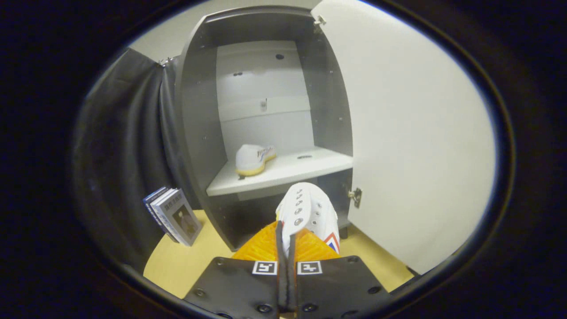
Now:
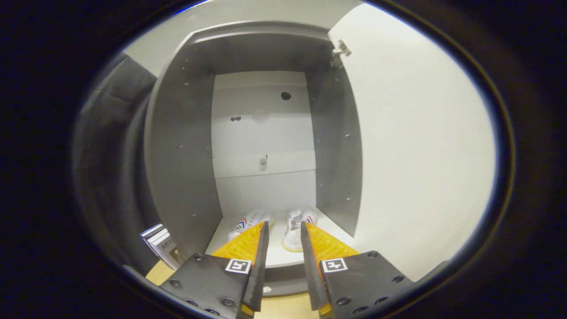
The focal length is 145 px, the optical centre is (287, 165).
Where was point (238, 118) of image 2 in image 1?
[240, 73]
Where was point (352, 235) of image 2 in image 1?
[351, 154]
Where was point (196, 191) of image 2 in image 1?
[208, 122]
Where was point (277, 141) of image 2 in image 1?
[274, 89]
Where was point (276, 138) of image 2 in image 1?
[273, 87]
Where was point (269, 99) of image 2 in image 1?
[266, 59]
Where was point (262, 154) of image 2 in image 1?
[262, 98]
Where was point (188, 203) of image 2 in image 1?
[201, 125]
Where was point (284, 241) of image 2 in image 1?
[289, 159]
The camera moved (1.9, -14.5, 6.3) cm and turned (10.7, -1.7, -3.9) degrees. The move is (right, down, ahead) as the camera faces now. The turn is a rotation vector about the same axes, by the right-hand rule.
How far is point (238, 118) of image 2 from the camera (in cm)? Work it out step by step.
In image 1: (240, 73)
Lens distortion: too large to triangulate
Depth by eye ~ 43.1 cm
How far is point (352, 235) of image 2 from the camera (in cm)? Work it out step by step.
In image 1: (351, 154)
Lens distortion: too large to triangulate
Depth by eye ~ 26.7 cm
